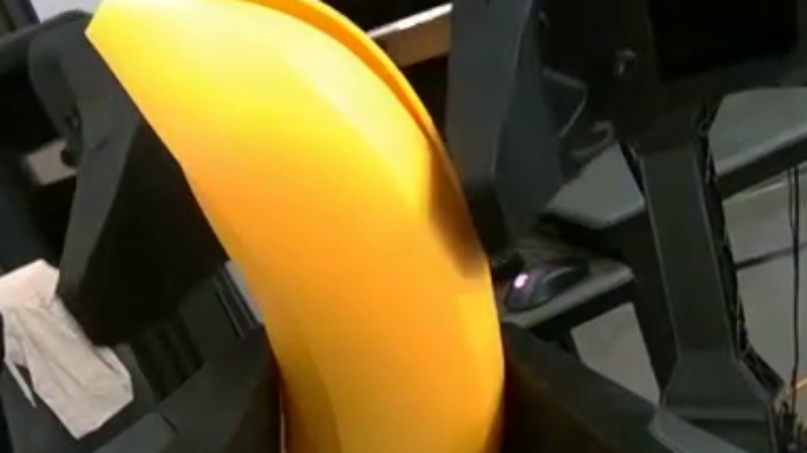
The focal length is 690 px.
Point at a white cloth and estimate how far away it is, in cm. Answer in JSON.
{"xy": [75, 371], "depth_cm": 169.2}
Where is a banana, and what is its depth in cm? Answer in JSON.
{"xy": [278, 104], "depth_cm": 7.9}
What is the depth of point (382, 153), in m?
0.081
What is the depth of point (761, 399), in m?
0.436
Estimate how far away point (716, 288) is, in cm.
44.0
